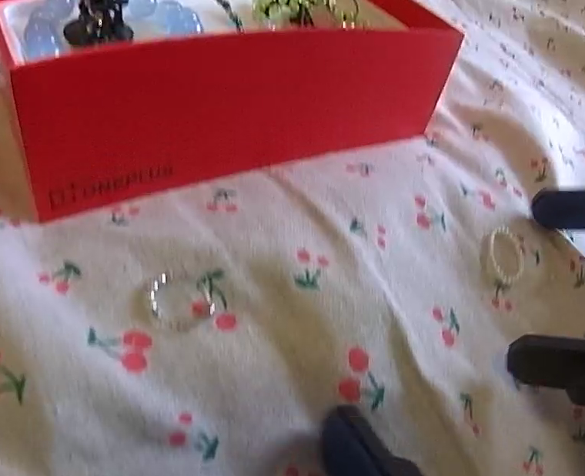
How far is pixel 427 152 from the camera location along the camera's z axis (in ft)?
0.693

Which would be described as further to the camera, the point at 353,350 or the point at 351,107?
the point at 351,107

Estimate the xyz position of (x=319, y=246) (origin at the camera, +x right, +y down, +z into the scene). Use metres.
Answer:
(0.009, 0.002, 0.153)

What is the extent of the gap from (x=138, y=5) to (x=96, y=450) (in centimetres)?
15.7

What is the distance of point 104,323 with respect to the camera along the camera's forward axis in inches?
4.55

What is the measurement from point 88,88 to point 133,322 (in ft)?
0.208

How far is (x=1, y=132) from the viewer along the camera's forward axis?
153mm

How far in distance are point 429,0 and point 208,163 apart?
0.309m

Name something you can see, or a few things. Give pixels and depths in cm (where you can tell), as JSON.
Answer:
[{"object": "pearl ring", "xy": [504, 255]}, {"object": "clear beaded ring", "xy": [175, 301]}, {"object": "red box", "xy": [227, 107], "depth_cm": 14.3}]

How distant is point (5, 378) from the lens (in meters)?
0.093

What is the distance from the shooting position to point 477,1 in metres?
0.382

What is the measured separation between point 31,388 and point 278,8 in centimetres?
16.9

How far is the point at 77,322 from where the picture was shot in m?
0.113

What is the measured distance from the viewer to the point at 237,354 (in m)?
0.122

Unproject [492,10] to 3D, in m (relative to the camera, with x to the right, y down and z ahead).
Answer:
(0.203, -0.210, 0.383)

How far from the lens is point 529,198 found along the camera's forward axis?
0.205 meters

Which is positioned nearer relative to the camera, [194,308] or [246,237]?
[194,308]

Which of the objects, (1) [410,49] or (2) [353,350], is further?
(1) [410,49]
